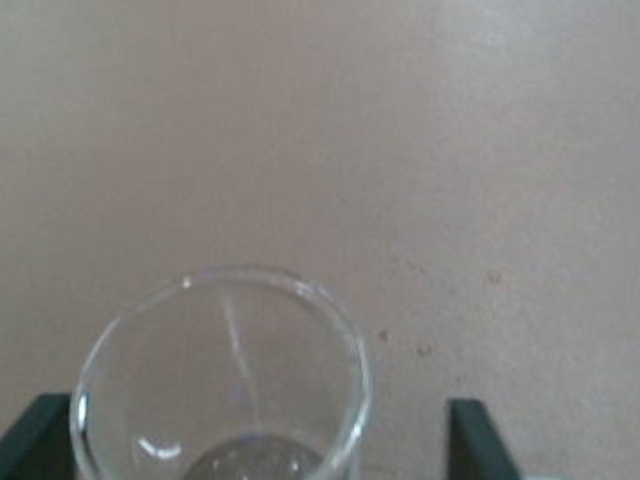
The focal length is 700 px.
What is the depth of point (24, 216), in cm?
22.5
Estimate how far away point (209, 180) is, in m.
0.232
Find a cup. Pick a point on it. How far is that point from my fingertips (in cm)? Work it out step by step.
Where the fingertips would meet: pixel (266, 418), depth ≈ 16.4 cm
Cup: pixel (222, 400), depth ≈ 15.7 cm
Forward = object depth - fingertip depth = 15.7 - 16.4 = -0.7 cm
Right of the fingertips ≈ -1.0 cm
Down from the fingertips ≈ -0.7 cm
Straight-line distance = sqrt(forward^2 + right^2 + down^2) = sqrt((-0.7)^2 + (-1.0)^2 + (-0.7)^2) = 1.4 cm
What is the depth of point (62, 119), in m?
0.261
